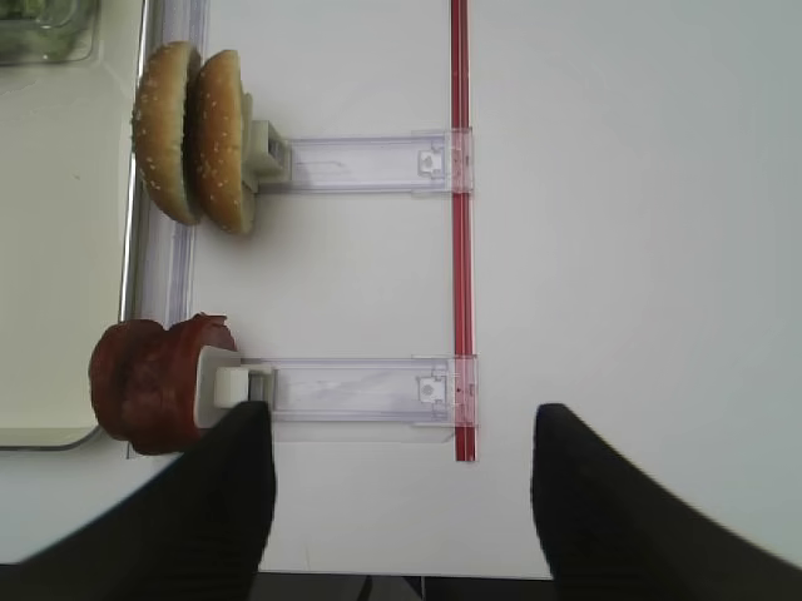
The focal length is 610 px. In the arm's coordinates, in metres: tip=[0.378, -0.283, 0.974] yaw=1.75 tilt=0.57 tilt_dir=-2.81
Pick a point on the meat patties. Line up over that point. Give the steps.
Meat patties: pixel (152, 383)
Where the gripper would land: (438, 417)
Error right in the image ≈ -0.132 m
Error up in the image ≈ 0.017 m
Image right, in the arm's axes = (cos(yaw), sin(yaw)) = (cos(1.75), sin(1.75)) = (-0.178, 0.984)
Image up, in the arm's axes = (-sin(yaw), cos(yaw)) = (-0.984, -0.178)
Move = error right × image right + error up × image up = -0.132 × (-0.178, 0.984) + 0.017 × (-0.984, -0.178) = (0.007, -0.133) m
New position = tip + move = (0.378, -0.283) + (0.007, -0.133) = (0.385, -0.416) m
Length of the move = √(0.007² + (-0.133)²) = 0.133 m
Lined up to begin with (within 0.02 m)? 0.133 ≥ 0.02, so no
